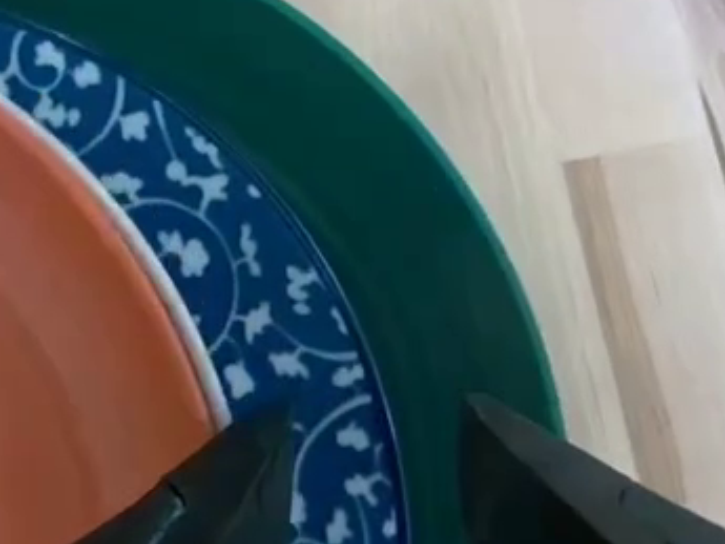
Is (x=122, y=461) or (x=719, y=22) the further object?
(x=719, y=22)

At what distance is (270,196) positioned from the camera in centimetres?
13.0

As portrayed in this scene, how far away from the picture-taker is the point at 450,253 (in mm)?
137

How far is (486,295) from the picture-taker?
0.136 metres

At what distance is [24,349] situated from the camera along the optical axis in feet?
0.381

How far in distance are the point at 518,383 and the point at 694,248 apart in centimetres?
8.1

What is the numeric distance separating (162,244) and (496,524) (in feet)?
0.269

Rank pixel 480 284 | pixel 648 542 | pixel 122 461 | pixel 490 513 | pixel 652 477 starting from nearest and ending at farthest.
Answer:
1. pixel 648 542
2. pixel 490 513
3. pixel 122 461
4. pixel 480 284
5. pixel 652 477

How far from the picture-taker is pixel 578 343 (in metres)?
0.175

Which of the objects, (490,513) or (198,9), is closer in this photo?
(490,513)

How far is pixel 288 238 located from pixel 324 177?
19 mm

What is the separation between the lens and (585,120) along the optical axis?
0.187 meters

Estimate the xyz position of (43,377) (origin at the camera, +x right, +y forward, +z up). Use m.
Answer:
(-0.056, 0.116, -0.018)

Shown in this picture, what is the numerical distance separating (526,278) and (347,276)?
5.8 cm

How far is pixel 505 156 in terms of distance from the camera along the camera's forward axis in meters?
0.182

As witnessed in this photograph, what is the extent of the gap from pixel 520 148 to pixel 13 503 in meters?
0.143

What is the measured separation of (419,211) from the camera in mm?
139

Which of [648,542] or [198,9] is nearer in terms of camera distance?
[648,542]

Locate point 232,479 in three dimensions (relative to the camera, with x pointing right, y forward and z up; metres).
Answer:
(-0.014, 0.073, -0.023)

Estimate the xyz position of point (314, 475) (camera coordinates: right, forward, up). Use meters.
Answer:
(-0.009, 0.126, -0.038)

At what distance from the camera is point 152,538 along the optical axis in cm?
6.0

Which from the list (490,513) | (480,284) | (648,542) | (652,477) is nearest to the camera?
(648,542)
